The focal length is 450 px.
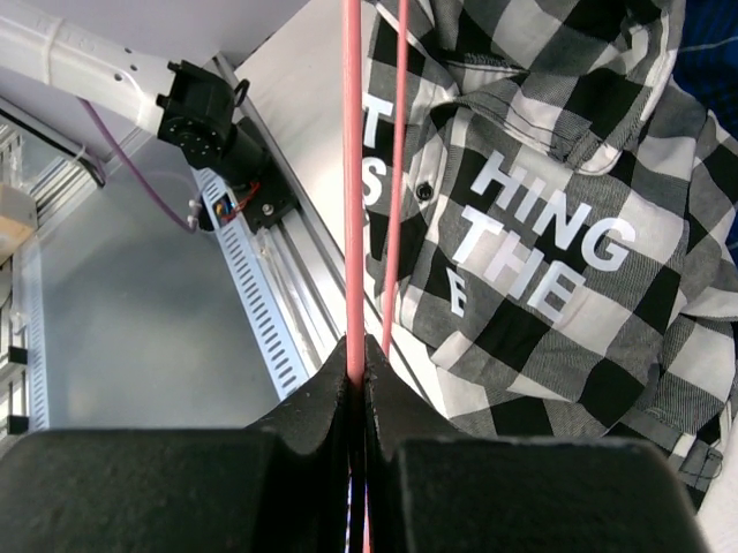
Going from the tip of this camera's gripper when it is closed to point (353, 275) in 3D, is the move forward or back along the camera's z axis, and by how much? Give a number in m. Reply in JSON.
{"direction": "back", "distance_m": 0.046}

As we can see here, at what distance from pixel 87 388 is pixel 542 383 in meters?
0.580

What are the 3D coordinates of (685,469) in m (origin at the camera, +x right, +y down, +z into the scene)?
(0.200, 0.120, 0.283)

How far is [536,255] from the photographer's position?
291 mm

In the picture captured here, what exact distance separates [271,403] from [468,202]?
284 millimetres

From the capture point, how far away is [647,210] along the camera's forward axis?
28.1cm

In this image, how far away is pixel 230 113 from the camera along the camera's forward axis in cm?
50.0

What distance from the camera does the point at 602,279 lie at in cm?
28.5

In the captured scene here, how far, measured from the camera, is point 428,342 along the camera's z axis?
320 mm

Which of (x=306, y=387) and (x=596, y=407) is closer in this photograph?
(x=306, y=387)

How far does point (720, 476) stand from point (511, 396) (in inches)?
5.14

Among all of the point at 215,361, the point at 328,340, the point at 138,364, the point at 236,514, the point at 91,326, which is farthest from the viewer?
the point at 91,326

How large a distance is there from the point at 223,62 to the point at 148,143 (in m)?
0.184

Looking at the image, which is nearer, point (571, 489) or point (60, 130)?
point (571, 489)

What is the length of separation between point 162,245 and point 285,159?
219 millimetres

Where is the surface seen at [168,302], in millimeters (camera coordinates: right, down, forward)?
(-258, 28, 581)

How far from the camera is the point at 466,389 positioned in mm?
348

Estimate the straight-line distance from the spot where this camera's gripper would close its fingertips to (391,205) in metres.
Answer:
0.185

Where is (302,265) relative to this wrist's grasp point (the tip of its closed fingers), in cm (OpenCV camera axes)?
(-6.9, -3.6, 34.9)

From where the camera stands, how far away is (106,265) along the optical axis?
679 millimetres

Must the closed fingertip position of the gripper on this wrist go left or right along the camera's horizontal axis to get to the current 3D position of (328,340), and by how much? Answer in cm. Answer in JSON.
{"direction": "left", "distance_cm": 3.7}

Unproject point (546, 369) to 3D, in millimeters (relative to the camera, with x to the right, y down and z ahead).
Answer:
(111, 56, 281)

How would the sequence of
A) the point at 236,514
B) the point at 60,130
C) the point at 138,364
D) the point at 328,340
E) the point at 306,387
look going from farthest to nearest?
the point at 60,130, the point at 138,364, the point at 328,340, the point at 306,387, the point at 236,514

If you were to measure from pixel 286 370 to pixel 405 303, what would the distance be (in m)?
0.182

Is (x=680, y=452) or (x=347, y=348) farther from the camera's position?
(x=680, y=452)

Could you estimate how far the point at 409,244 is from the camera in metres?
0.332

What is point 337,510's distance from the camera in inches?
2.15
